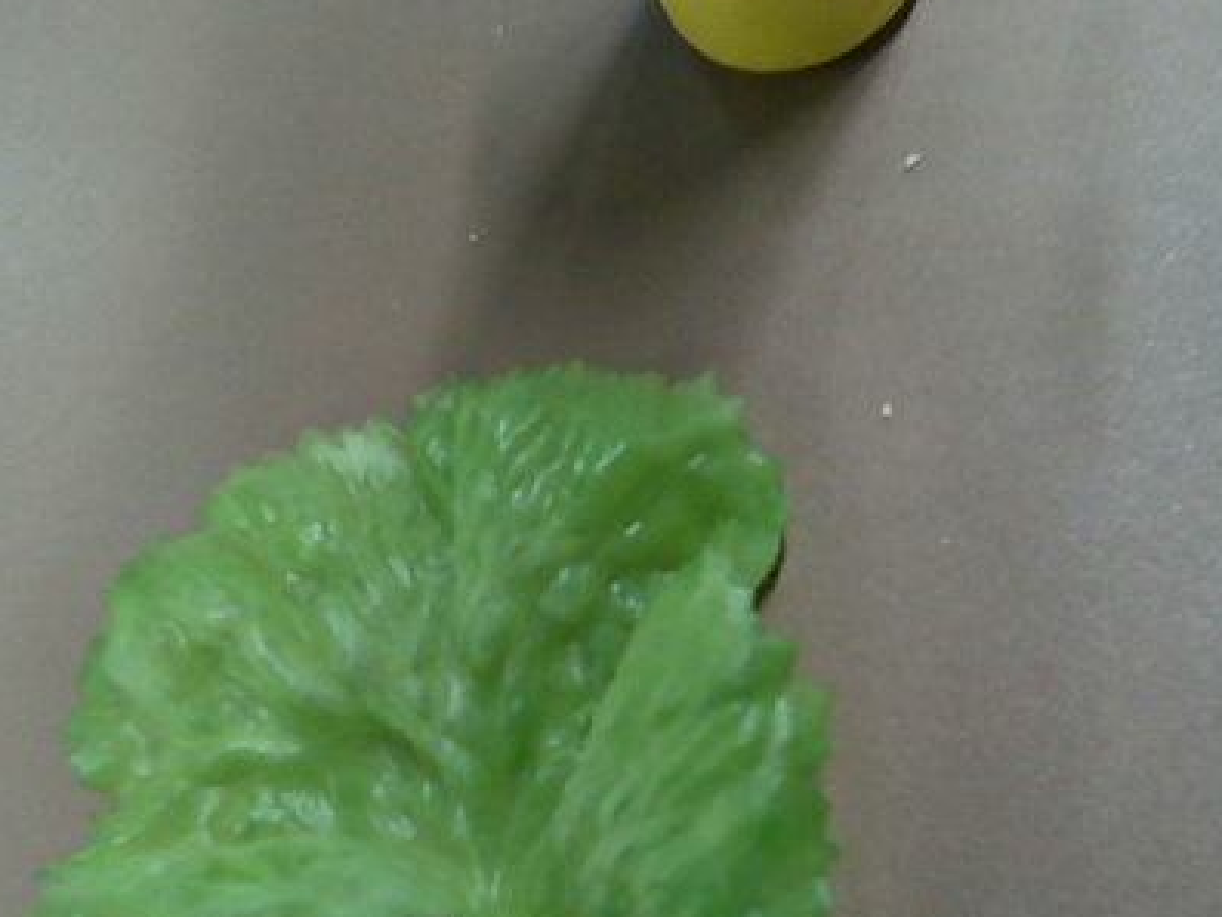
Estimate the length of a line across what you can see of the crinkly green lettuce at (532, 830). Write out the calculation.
Real size ≈ 10.7 cm
Endpoints: (43, 881), (826, 801)
Size in the image = √((826 − 43)² + (881 − 801)²) = 787 px
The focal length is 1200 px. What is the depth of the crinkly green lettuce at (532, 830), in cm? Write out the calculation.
Depth = focal length × real size ÷ size in the image = 1200 × 10.7 ÷ 787 = 16.3 cm
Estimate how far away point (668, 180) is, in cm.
20.1
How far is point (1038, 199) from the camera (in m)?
0.184
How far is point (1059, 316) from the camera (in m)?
0.178
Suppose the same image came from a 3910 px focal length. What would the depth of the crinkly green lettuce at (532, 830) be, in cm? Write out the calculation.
Depth = focal length × real size ÷ size in the image = 3910 × 10.7 ÷ 787 = 53.2 cm
